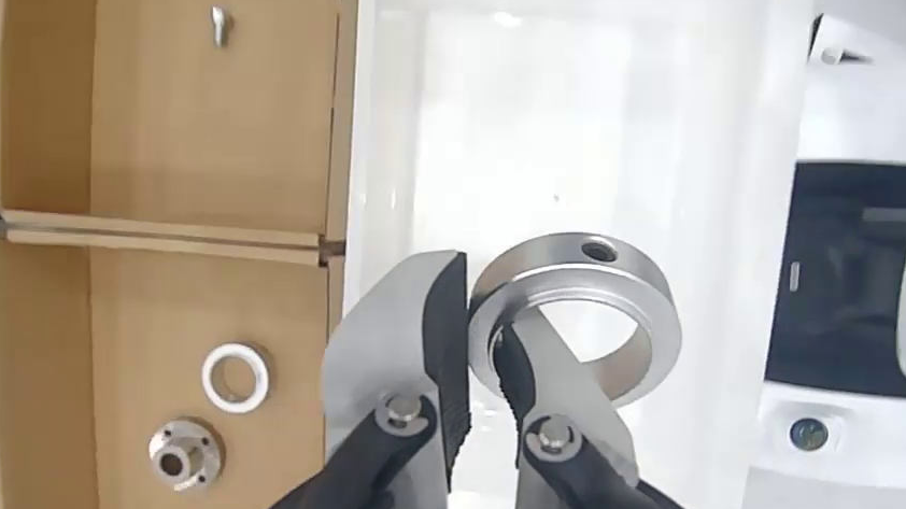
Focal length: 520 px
Which is closer to the camera if you compare the steel collar @ (550, 271) and the flange @ (184, 458)?
Answer: steel collar
Could you tell me how far apart the cardboard box @ (153, 104) and the steel collar @ (550, 271) really are? In centimetres, please. A rough figure will do. Number only.
Answer: 37
To grasp the flange @ (184, 458), what opening width is needed? In centimetres, please. A rough figure will do. Number only.
Answer: 6
